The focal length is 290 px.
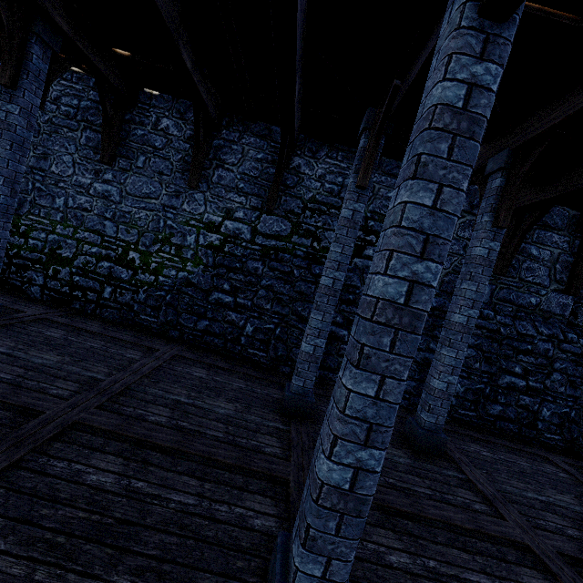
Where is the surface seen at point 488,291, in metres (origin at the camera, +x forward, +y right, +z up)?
(7.55, 5.11, 0.01)

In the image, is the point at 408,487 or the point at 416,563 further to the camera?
the point at 408,487

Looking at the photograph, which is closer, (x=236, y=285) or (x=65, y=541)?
(x=65, y=541)

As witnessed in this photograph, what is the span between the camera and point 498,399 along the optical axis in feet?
23.6

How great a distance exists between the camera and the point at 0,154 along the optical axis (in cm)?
499

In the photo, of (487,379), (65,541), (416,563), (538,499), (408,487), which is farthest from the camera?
(487,379)

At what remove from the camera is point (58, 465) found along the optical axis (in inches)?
111

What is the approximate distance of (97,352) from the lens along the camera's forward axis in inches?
218

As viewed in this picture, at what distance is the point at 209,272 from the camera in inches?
301

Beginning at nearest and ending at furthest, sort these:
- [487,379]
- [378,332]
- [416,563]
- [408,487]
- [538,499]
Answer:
1. [378,332]
2. [416,563]
3. [408,487]
4. [538,499]
5. [487,379]

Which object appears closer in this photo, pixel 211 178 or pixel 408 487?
pixel 408 487

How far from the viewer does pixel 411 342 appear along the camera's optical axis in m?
1.81

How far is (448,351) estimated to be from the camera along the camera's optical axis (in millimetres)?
5148

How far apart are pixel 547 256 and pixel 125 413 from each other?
986 cm

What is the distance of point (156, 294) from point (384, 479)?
6.52 meters

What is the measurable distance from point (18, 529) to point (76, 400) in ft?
6.18

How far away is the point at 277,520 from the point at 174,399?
2494mm

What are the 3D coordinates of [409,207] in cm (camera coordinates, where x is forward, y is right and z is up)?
(178, 72, 51)

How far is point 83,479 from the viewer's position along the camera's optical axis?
2740 millimetres

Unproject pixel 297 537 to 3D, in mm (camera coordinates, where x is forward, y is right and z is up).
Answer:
(1992, 40, -1684)

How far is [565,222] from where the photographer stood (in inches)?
294

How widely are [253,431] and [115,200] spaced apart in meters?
6.79

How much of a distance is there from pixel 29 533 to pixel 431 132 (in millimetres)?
3948
